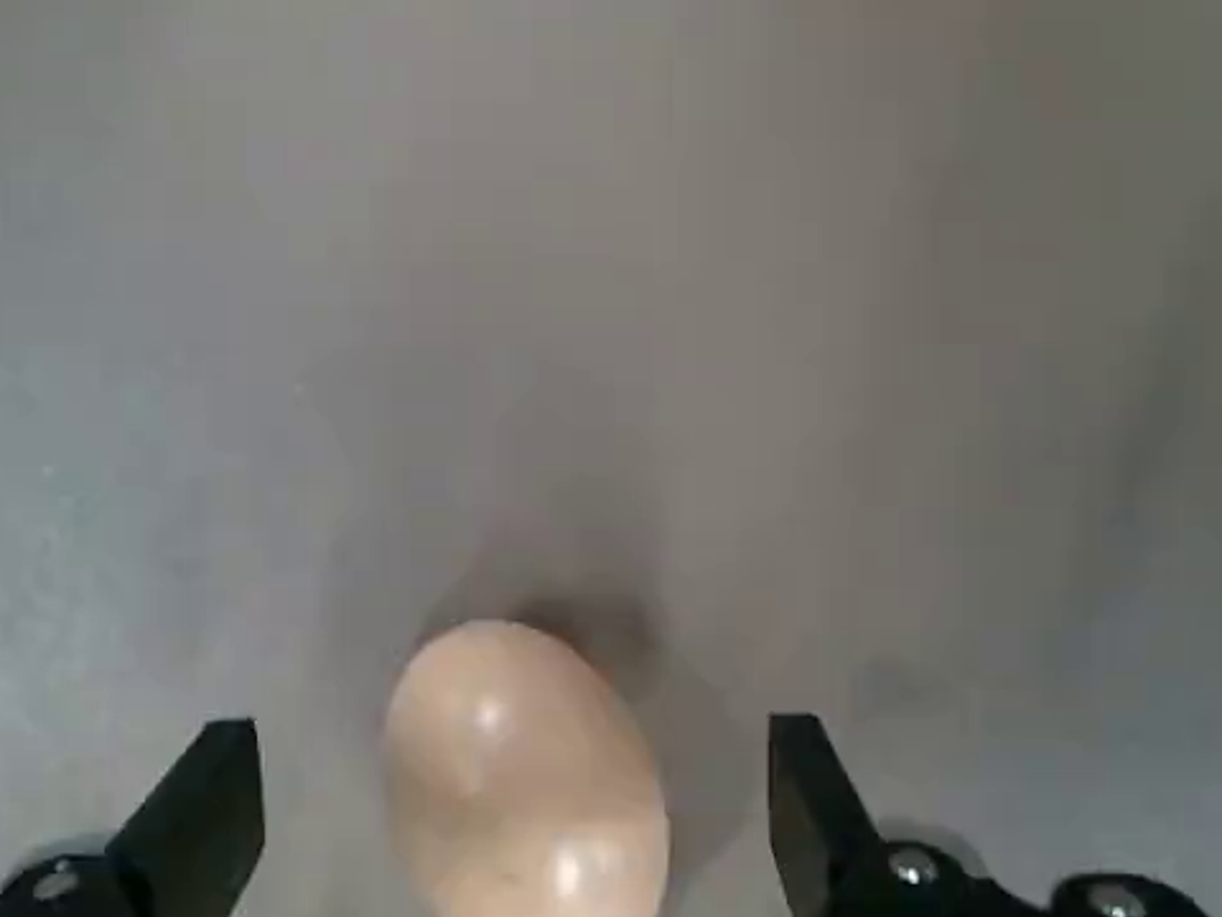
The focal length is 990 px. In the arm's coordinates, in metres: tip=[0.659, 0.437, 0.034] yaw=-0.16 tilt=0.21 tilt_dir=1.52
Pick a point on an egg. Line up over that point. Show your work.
Egg: pixel (523, 801)
Going straight down, the gripper lands at: (522, 734)
Offset right in the image: about 0.001 m
Offset up in the image: about -0.007 m
Image right, in the arm's axes = (cos(yaw), sin(yaw)) = (cos(-0.16), sin(-0.16)) = (0.987, -0.159)
Image up, in the arm's axes = (-sin(yaw), cos(yaw)) = (0.159, 0.987)
Move = offset right * image right + offset up * image up = 0.001 * (0.987, -0.159) + (-0.007) * (0.159, 0.987) = (0.000, -0.007) m
New position = tip + move = (0.659, 0.437) + (0.000, -0.007) = (0.659, 0.430) m
Length of the move = sqrt(0.000^2 + (-0.007)^2) = 0.007 m
Lined up before the move (within 0.02 m)? 0.007 < 0.02, so yes
